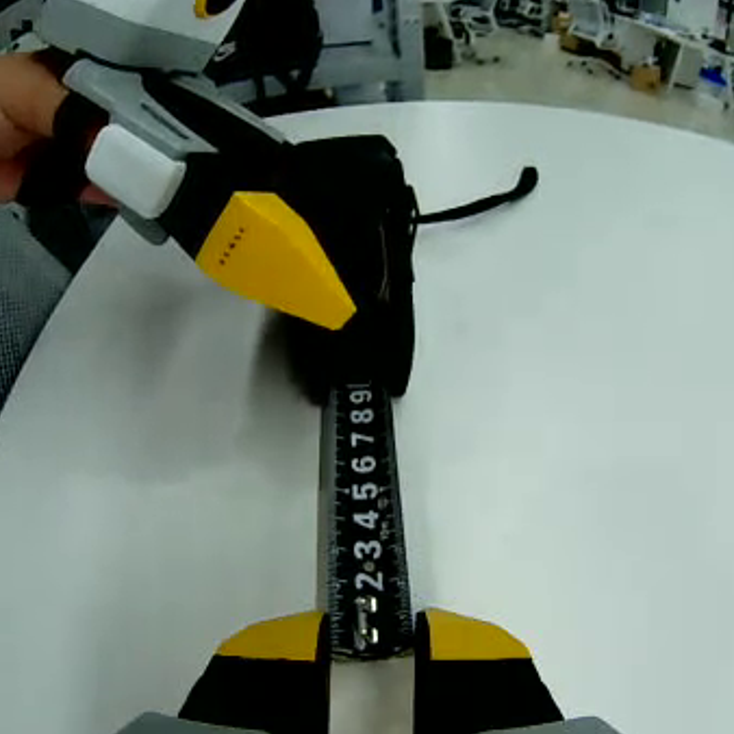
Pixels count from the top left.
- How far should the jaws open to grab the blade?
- around 2.0 centimeters
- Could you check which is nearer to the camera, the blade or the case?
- the blade
